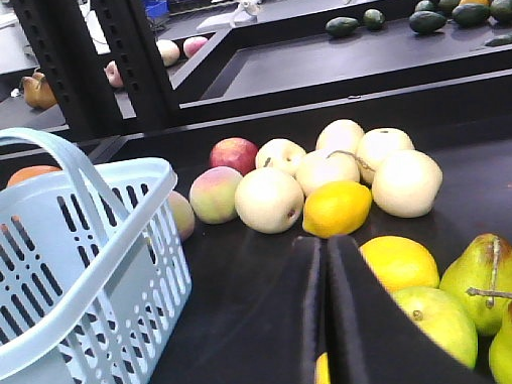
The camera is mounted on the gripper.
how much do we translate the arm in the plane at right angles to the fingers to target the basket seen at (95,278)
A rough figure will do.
left by 6 inches, down by 6 inches

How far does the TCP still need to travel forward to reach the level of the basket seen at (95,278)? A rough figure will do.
about 8 inches

